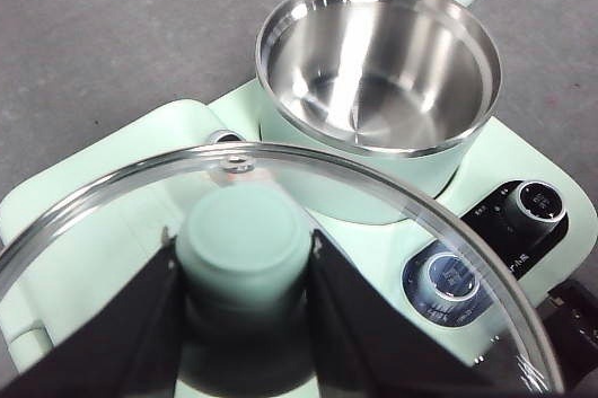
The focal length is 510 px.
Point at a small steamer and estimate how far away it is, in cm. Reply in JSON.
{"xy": [378, 82], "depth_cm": 38.9}
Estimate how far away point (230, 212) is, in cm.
11.1
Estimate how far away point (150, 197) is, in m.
0.175
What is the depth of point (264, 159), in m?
0.187
